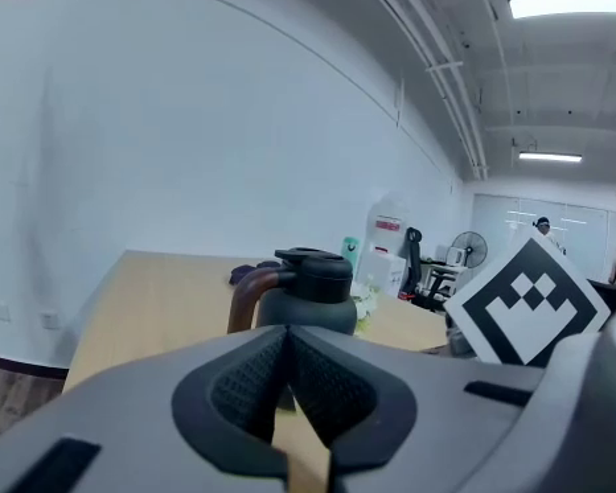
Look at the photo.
In three-dimensional space, how far apart are the spot at (233, 132) and the spot at (376, 193) in cm? Number only.
=> 136.9
Depth reading at the kettle at (307, 294) in cm? Number only.
=> 23.6
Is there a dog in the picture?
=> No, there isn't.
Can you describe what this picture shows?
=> A gripper reaches over a light wooden table toward a dark pot with a brown handle, in a white-walled room with a fan and an office chair in the background.
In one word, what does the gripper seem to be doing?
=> Grasping
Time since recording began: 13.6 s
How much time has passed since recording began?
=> 13.6 seconds
What's the range from the camera to the spot at (452, 160) in cm? Number only.
=> 328.1
Quick check: how far is the kettle at (307, 294) from the spot at (233, 122) in cm? Number only.
=> 101.5
